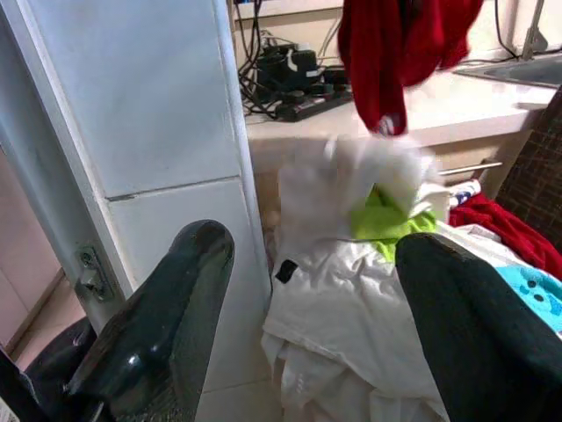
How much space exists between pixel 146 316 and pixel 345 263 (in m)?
0.345

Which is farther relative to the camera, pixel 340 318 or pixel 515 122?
pixel 515 122

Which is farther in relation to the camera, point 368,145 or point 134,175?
point 368,145

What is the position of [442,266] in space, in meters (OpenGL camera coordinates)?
(0.035, -0.012, -0.079)

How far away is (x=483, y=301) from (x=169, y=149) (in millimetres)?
259

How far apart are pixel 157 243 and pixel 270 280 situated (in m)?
0.143

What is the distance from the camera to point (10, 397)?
247mm

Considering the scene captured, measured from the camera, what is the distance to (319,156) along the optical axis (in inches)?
15.84

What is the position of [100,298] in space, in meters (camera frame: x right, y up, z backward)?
(-0.165, -0.076, -0.319)

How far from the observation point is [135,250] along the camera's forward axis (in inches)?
12.35

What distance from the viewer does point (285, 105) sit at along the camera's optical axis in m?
0.742

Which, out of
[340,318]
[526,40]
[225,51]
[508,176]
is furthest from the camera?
[526,40]

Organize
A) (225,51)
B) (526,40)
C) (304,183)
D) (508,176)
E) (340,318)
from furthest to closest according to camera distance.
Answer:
(526,40)
(508,176)
(304,183)
(340,318)
(225,51)

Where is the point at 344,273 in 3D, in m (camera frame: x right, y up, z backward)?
(0.065, -0.064, -0.381)

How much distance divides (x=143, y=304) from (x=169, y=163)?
239 millimetres

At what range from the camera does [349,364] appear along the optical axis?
30.5 cm

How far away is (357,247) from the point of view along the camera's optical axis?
0.404 metres

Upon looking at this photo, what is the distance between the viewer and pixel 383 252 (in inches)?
15.30

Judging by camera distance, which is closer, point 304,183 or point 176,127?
point 176,127

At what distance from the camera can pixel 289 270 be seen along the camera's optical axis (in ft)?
1.348

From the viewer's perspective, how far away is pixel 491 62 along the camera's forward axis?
972 millimetres

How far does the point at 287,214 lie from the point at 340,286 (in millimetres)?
117

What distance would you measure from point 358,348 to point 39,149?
297mm
